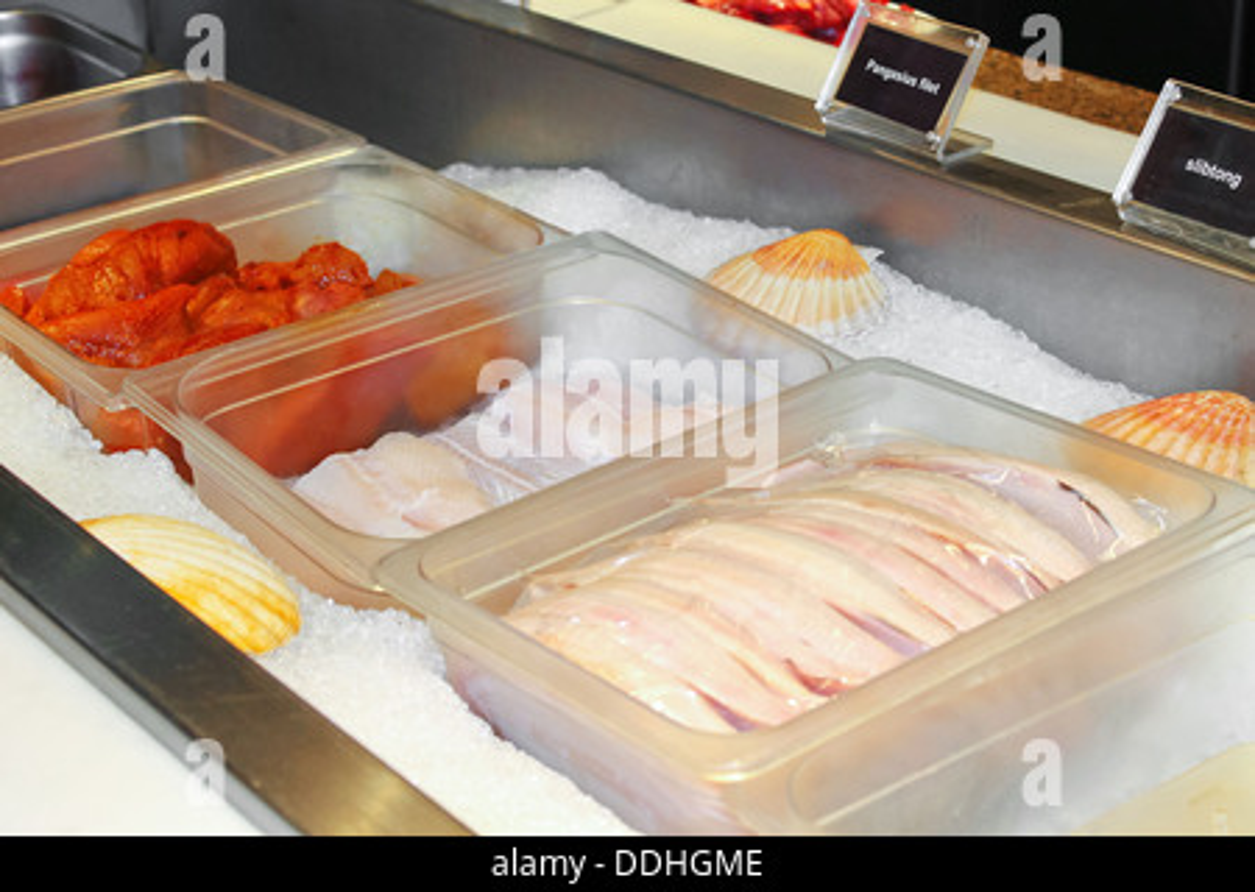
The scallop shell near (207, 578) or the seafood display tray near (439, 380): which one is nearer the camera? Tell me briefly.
the scallop shell
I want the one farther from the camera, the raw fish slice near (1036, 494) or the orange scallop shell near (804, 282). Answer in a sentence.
That would be the orange scallop shell.
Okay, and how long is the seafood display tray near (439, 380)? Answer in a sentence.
I'd put the seafood display tray near (439, 380) at 0.33 meters.
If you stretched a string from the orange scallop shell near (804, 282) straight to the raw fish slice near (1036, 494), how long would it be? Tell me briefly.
Straight line: 0.33 meters.
